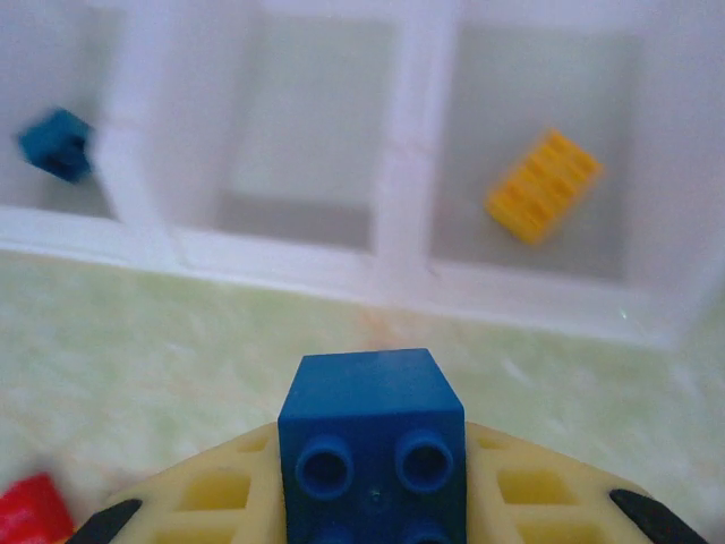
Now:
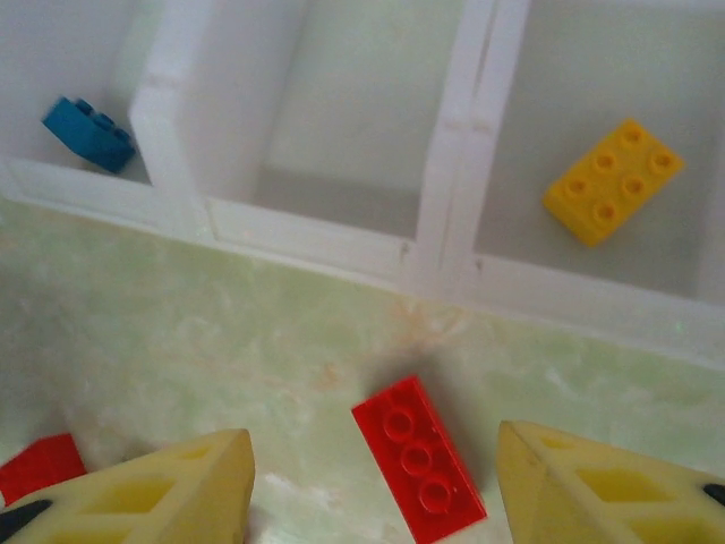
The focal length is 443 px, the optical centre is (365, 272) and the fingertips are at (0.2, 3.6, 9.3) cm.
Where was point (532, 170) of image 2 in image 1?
[473, 181]
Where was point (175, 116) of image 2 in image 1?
[138, 154]
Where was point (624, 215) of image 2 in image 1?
[557, 216]
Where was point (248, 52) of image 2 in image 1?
[204, 86]
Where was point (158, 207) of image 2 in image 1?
[123, 241]
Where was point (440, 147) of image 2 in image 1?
[387, 167]
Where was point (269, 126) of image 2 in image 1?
[227, 153]
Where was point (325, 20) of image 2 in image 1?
[274, 51]
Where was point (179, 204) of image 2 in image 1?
[145, 236]
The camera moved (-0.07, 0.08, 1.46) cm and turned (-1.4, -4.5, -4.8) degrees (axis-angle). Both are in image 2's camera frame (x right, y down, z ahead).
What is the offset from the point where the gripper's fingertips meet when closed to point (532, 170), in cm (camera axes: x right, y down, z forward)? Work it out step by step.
Match in image 1: (473, 181)
Lens distortion: small, but there's too little parallax to triangulate reliably
Estimated depth ≈ 21.5 cm
Right of the camera = (x − centre x) × depth ÷ focal length = (532 − 365) × 21.5 ÷ 443 = 8.1 cm
Down from the camera = (y − centre y) × depth ÷ focal length = (170 − 272) × 21.5 ÷ 443 = -5.0 cm
From the fingertips = (right, down, depth) − fingertips = (8.1, -5.0, 21.5) − (0.2, 3.6, 9.3) = (7.9, -8.6, 12.2) cm
Between the fingers? no
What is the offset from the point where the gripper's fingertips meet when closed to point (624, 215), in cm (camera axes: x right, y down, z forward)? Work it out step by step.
Match in image 1: (557, 216)
Lens distortion: small, but there's too little parallax to triangulate reliably
Estimated depth ≈ 18.5 cm
Right of the camera = (x − centre x) × depth ÷ focal length = (624 − 365) × 18.5 ÷ 443 = 10.8 cm
Down from the camera = (y − centre y) × depth ÷ focal length = (215 − 272) × 18.5 ÷ 443 = -2.4 cm
From the fingertips = (right, down, depth) − fingertips = (10.8, -2.4, 18.5) − (0.2, 3.6, 9.3) = (10.6, -6.0, 9.2) cm
Between the fingers? no
